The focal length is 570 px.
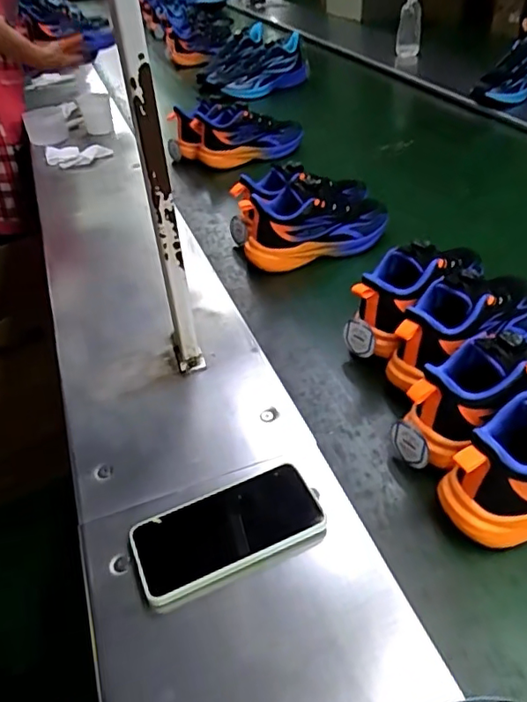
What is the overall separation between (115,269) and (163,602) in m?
0.525

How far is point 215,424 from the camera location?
2.000 feet

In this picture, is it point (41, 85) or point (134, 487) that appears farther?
point (41, 85)

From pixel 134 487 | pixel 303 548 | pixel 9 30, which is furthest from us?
pixel 9 30

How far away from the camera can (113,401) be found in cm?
64.3

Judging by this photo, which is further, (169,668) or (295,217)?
(295,217)

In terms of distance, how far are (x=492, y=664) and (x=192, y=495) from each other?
0.899 feet

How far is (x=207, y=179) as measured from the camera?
3.895 feet

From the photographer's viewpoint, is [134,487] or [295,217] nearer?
[134,487]

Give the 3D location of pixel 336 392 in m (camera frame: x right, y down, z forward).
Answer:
(0.083, 0.047, 0.651)

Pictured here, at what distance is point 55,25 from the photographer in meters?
1.352

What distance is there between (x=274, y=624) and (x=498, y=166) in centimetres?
99.0

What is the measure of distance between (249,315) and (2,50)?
1.157 m

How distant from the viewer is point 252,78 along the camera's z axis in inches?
59.26

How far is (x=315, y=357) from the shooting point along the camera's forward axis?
70.9 cm

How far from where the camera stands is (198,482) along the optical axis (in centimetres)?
54.5

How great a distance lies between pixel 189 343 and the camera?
0.656 metres

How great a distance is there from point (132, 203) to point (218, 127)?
26.7 cm

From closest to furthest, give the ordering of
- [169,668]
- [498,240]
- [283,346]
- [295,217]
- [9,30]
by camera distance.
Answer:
[169,668] < [283,346] < [295,217] < [498,240] < [9,30]

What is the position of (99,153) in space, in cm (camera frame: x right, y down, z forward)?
(-35.5, -42.6, 119.8)

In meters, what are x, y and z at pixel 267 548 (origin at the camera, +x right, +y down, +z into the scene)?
(0.003, 0.162, 0.474)

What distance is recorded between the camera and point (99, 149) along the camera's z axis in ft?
3.932

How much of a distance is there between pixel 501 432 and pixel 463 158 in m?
0.895
